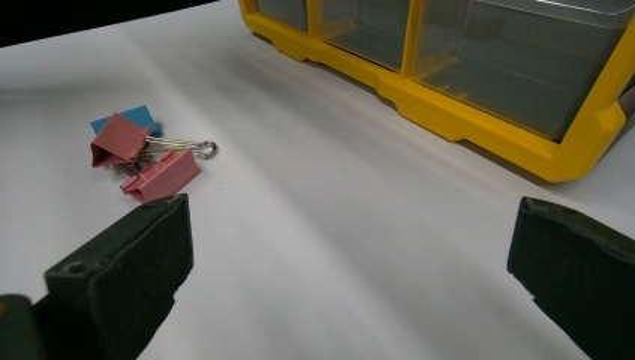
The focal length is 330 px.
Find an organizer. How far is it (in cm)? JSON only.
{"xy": [505, 72], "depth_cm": 19.4}
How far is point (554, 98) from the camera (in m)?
0.178
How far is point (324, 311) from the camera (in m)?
0.148
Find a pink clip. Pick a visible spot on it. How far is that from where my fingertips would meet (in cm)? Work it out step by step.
Where the fingertips would meet: pixel (343, 199), depth ≈ 11.2 cm
Pink clip: pixel (163, 176), depth ≈ 20.4 cm
Ahead = object depth − fingertip depth = 20.4 − 11.2 = 9.2 cm
Right of the fingertips ≈ -10.5 cm
Down from the fingertips ≈ -0.9 cm
Straight-line distance = √(ahead² + right² + down²) = √(9.2² + (-10.5)² + (-0.9)²) = 14.0 cm
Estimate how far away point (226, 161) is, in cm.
23.3
